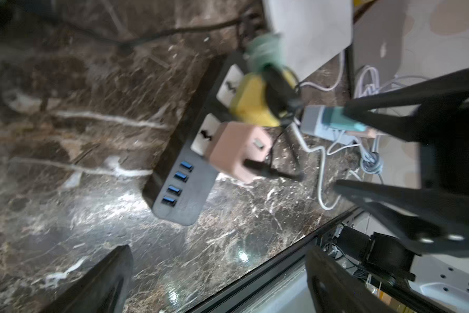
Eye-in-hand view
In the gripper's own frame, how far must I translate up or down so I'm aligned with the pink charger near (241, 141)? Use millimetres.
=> Go 36mm up.
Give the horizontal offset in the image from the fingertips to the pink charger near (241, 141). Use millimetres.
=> 18mm right, approximately.
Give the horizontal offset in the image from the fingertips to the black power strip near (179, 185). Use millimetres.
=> 32mm left, approximately.
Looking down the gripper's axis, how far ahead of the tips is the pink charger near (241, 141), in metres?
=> It's 0.058m.
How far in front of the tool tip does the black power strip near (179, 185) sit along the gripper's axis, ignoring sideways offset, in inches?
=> Approximately 2.5in.
